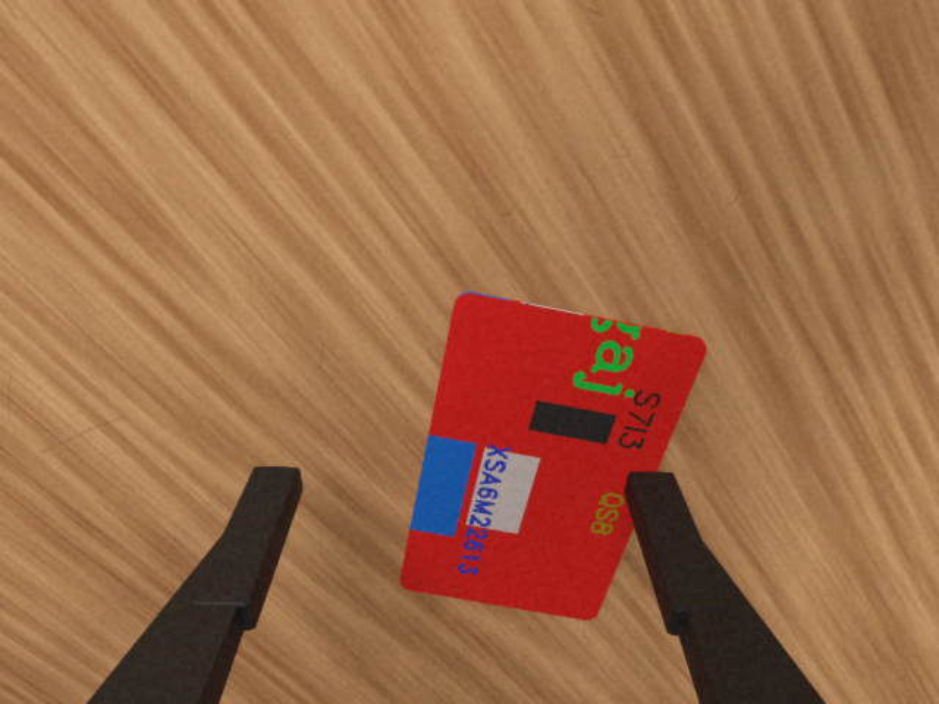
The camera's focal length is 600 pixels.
Operator: How far should the fingers shift up or down, in the wrist frame, to be in line with point (577, 349) (m)? Answer in JSON. Use signs: + is up.
Robot: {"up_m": 0.024}
Operator: Tell me if the card is further right than the fingers. Answer in JSON.
Robot: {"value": true}
Operator: Estimate the left/right move needed to align the gripper with point (84, 327). Report lengths in m. Answer in JSON. Positive means right.
Robot: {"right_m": -0.082}
